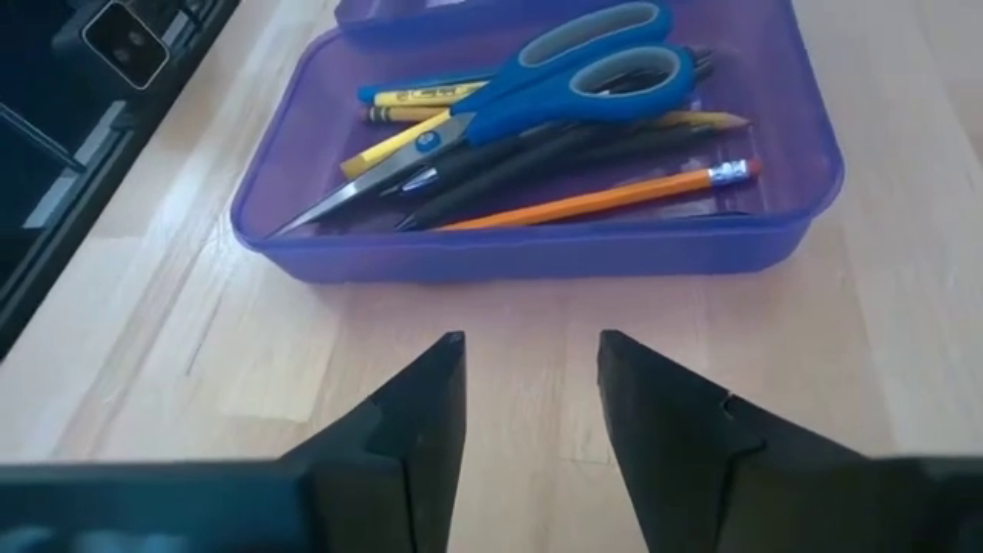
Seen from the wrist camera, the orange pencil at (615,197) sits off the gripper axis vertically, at 1.5 cm up.
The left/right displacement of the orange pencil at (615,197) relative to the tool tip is 3.8 cm right.
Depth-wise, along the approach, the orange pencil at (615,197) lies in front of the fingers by 9.7 cm.
